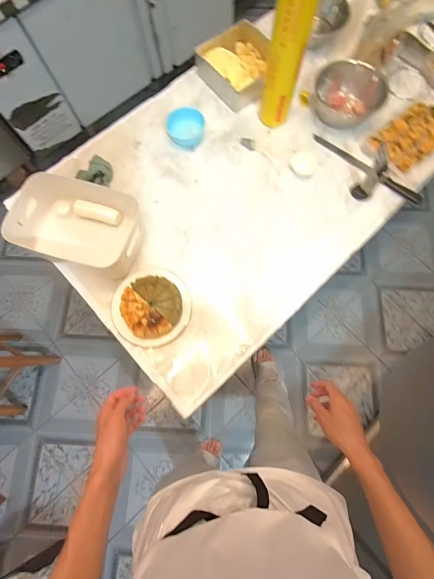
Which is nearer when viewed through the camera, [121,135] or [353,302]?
[121,135]

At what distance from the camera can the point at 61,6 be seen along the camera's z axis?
119.3cm

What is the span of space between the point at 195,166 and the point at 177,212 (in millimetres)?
147

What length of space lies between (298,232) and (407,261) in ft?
3.740

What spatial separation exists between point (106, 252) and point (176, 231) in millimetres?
319

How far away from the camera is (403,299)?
1552 mm

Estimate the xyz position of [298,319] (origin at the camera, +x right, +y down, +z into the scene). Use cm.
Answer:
(42.9, 15.7, 152.0)

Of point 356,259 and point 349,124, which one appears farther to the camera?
point 356,259

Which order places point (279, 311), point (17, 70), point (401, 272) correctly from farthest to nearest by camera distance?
1. point (401, 272)
2. point (17, 70)
3. point (279, 311)

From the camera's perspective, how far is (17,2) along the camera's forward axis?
1.097 m

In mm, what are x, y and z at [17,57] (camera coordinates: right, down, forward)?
(-843, -983, 1225)

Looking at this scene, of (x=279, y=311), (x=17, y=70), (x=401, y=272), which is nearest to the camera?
(x=279, y=311)

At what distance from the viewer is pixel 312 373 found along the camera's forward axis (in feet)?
4.752

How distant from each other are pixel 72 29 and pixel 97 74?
215mm

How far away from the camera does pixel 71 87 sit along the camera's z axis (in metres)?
1.445

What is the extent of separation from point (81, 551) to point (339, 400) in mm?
477

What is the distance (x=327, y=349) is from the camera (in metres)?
1.495

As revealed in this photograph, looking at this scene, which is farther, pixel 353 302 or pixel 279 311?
pixel 353 302

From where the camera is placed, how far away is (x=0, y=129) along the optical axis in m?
1.445

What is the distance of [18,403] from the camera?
1390 millimetres

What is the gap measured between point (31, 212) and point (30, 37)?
0.979m

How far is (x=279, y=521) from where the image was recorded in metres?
0.374

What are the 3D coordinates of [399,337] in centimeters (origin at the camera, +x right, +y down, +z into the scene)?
(95.1, 25.1, 151.0)
